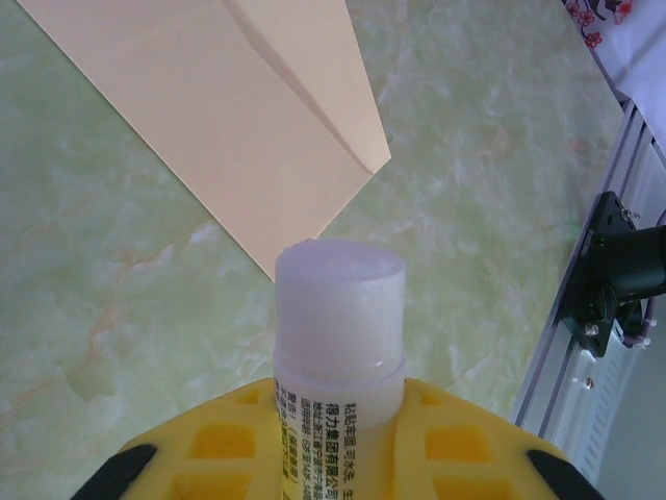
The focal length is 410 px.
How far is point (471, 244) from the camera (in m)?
0.331
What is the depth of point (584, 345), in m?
0.389
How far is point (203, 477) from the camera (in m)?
0.057
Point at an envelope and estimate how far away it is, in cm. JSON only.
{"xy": [248, 94], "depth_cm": 24.4}
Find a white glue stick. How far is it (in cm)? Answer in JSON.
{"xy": [338, 356], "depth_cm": 6.5}
